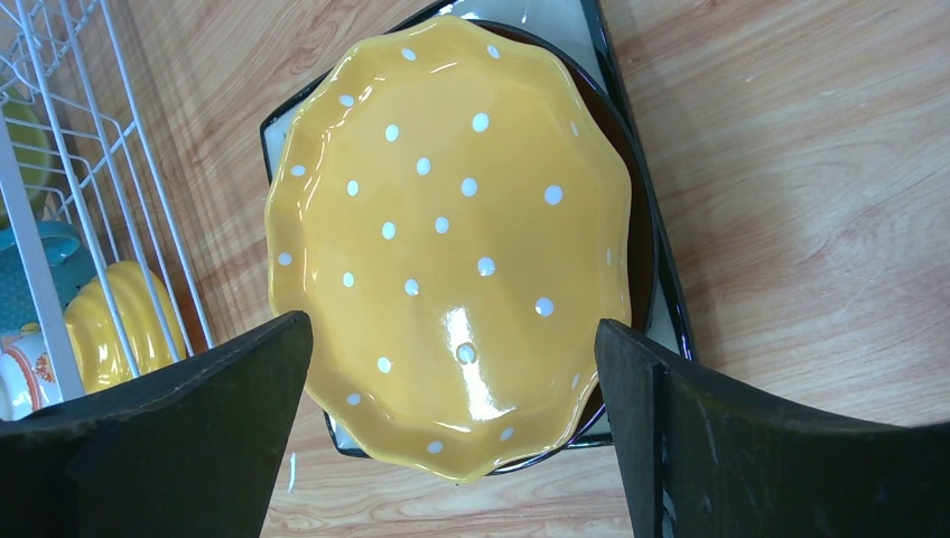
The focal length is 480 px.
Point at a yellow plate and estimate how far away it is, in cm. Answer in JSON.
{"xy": [446, 218], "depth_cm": 21.3}
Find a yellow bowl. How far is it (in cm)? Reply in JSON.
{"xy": [90, 325], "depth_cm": 33.0}
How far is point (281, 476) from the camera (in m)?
0.349
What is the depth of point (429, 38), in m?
0.198
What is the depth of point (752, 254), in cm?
18.9
